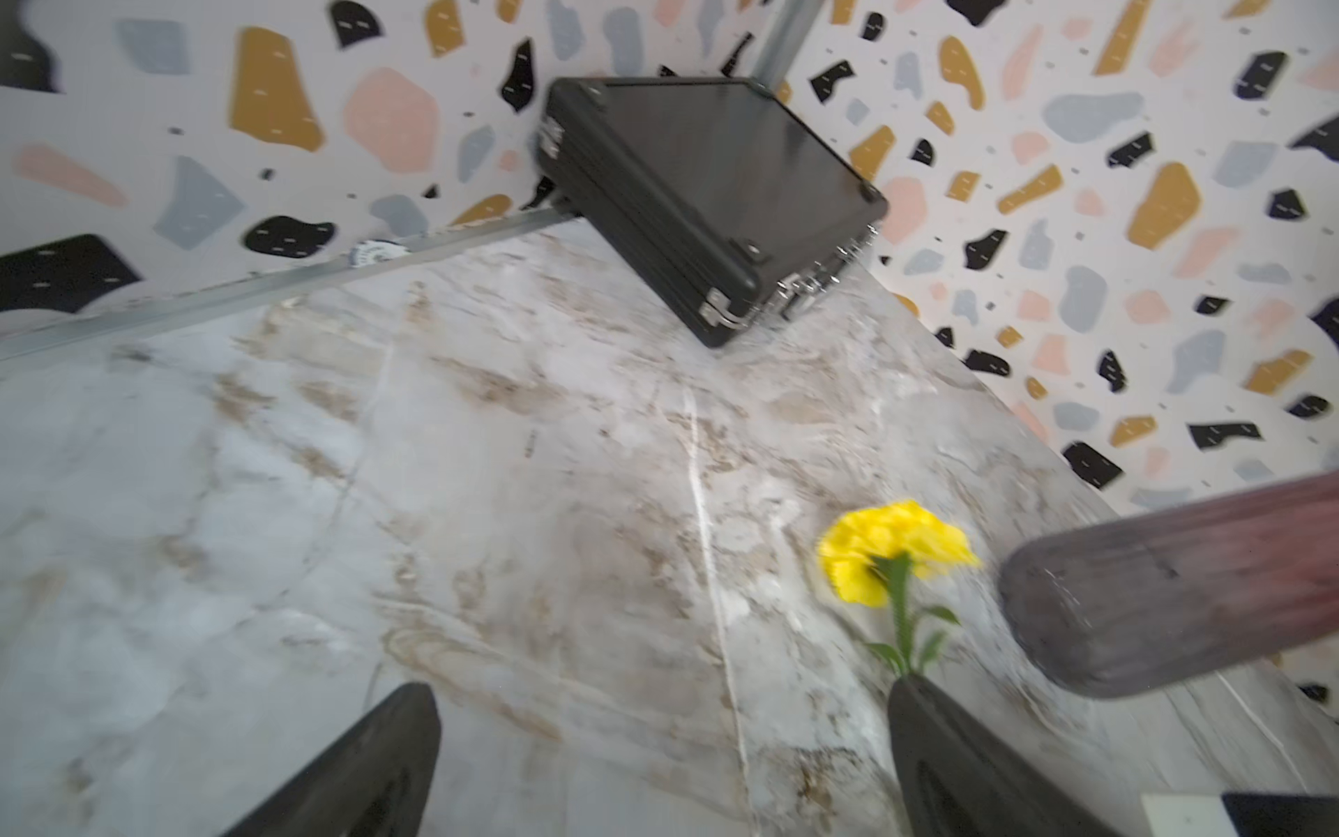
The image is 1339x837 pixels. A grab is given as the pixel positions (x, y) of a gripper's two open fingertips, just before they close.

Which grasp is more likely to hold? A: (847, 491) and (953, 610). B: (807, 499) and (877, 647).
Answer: A

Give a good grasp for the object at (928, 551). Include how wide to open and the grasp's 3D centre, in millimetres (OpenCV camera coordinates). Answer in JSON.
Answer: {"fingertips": [[842, 497], [940, 601]], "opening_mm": 81, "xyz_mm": [141, 65, 289]}

